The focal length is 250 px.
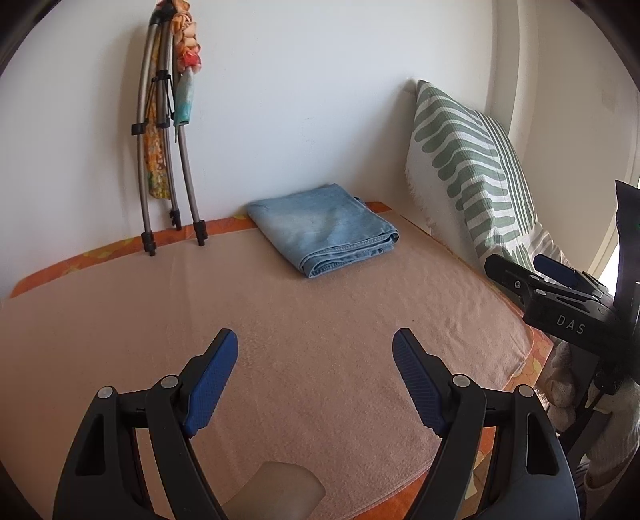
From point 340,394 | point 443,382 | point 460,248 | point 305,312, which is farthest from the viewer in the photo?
point 460,248

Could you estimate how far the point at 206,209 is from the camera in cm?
50.5

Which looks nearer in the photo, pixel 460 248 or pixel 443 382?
pixel 443 382

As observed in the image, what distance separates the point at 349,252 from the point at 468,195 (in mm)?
358

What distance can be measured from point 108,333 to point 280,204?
16.94 inches

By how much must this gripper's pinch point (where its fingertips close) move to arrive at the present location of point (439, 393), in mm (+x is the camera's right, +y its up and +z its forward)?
(41, -7, -62)

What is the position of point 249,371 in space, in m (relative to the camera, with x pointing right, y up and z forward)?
(-0.076, -0.116, 0.260)

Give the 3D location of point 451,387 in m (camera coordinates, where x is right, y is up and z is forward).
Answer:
(0.046, -0.041, 0.069)

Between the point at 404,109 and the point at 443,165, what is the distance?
200 millimetres

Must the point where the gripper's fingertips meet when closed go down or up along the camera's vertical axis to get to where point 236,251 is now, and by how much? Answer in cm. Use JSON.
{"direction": "up", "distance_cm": 6.7}

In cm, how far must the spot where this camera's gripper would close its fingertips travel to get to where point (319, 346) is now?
18.6

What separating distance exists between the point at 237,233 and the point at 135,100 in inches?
13.95

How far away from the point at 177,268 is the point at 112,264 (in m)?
0.165

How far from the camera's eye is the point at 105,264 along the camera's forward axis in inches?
14.48

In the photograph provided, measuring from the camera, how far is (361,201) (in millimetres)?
635

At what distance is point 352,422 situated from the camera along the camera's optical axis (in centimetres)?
23.1

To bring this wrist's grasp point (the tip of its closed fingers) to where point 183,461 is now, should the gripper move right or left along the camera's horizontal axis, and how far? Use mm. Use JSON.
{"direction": "left", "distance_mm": 34}

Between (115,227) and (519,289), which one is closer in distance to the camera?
(519,289)

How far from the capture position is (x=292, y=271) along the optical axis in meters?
0.417

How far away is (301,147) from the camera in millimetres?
519

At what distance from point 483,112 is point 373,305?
94.2cm

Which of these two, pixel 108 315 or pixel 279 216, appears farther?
pixel 279 216

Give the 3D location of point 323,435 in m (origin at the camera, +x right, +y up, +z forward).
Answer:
(0.007, -0.171, 0.215)

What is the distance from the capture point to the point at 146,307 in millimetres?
307

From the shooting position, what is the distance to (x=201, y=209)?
19.65 inches

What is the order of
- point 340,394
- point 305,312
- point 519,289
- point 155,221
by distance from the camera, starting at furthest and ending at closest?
point 155,221, point 305,312, point 340,394, point 519,289

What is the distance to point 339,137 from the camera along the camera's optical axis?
542 mm
